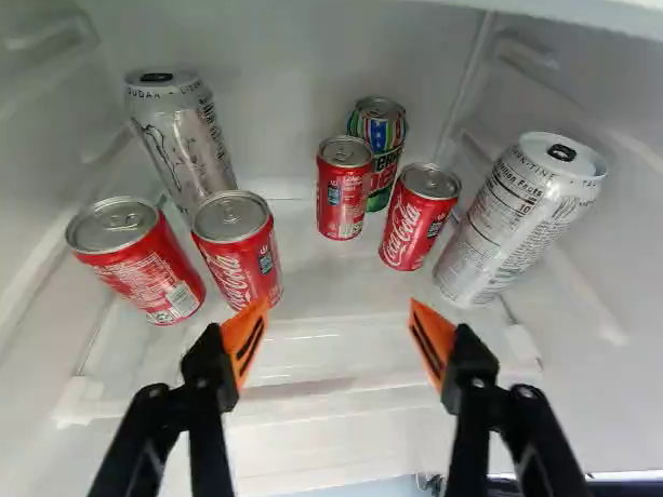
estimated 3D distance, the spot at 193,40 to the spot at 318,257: 9 inches
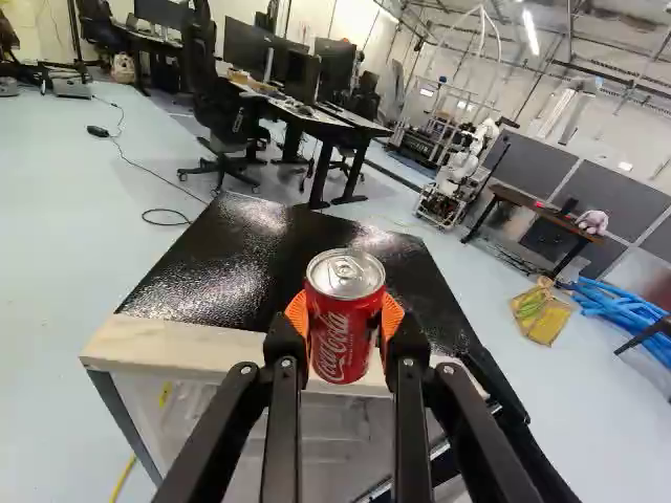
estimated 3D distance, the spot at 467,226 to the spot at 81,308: 132 inches
